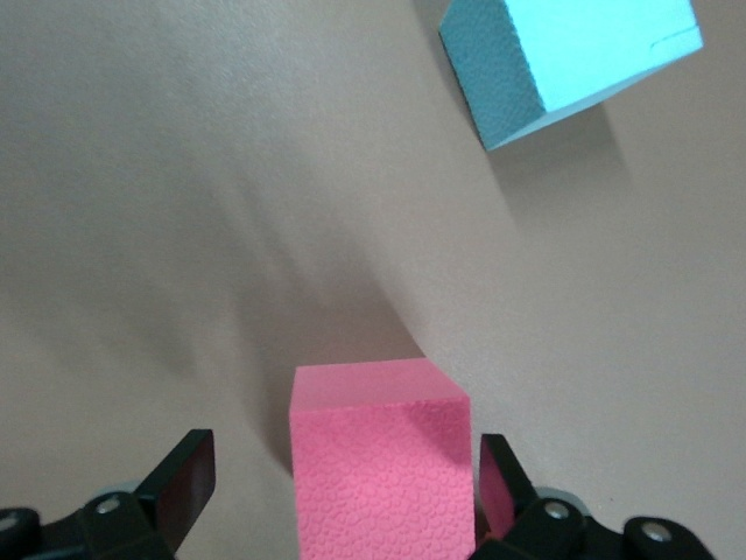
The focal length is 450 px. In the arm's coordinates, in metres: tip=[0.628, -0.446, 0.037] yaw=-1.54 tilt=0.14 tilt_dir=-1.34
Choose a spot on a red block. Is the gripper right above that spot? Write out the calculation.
Red block: pixel (384, 468)
Spot straight below the gripper: (348, 456)
Gap right in the picture ≈ 0.010 m
Gap up in the picture ≈ 0.004 m
Picture right, in the arm's axes = (cos(yaw), sin(yaw)) = (cos(-1.54), sin(-1.54)) = (0.031, -1.000)
Picture up, in the arm's axes = (-sin(yaw), cos(yaw)) = (1.000, 0.031)
Move = gap right × picture right + gap up × picture up = 0.010 × (0.031, -1.000) + 0.004 × (1.000, 0.031) = (0.004, -0.010) m
Goal = tip + move = (0.628, -0.446) + (0.004, -0.010) = (0.632, -0.456) m
Length of the move = √(0.004² + (-0.010)²) = 0.011 m
Lined up (within 0.02 m)? 0.011 < 0.02, so yes
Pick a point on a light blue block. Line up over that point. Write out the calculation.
Light blue block: pixel (571, 60)
Spot straight below the gripper: (348, 456)
Gap right in the picture ≈ 0.074 m
Gap up in the picture ≈ 0.137 m
Picture right, in the arm's axes = (cos(yaw), sin(yaw)) = (cos(-1.54), sin(-1.54)) = (0.031, -1.000)
Picture up, in the arm's axes = (-sin(yaw), cos(yaw)) = (1.000, 0.031)
Move = gap right × picture right + gap up × picture up = 0.074 × (0.031, -1.000) + 0.137 × (1.000, 0.031) = (0.139, -0.070) m
Goal = tip + move = (0.628, -0.446) + (0.139, -0.070) = (0.767, -0.516) m
Length of the move = √(0.139² + (-0.070)²) = 0.156 m
Lined up before the move (within 0.02 m)? 0.156 ≥ 0.02, so no
